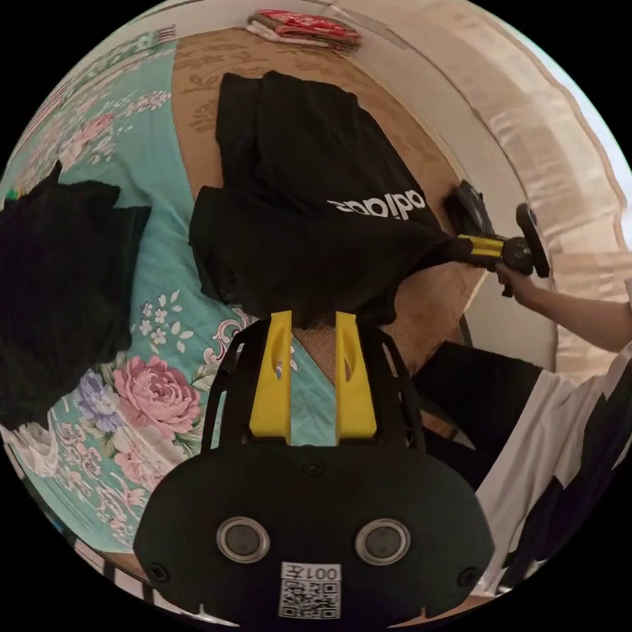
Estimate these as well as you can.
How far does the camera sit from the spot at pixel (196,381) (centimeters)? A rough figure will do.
Seen from the camera, the spot at pixel (196,381) lies at a depth of 24 cm.
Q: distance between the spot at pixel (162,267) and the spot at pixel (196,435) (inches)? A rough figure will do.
The actual distance between the spot at pixel (162,267) and the spot at pixel (196,435) is close to 10 in.
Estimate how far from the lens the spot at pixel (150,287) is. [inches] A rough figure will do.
The distance between the lens and the spot at pixel (150,287) is 9 in.
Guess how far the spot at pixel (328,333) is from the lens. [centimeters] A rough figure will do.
The spot at pixel (328,333) sits 31 cm from the camera.
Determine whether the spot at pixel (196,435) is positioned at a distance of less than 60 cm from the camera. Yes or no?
yes
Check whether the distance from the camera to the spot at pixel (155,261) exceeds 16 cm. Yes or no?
yes
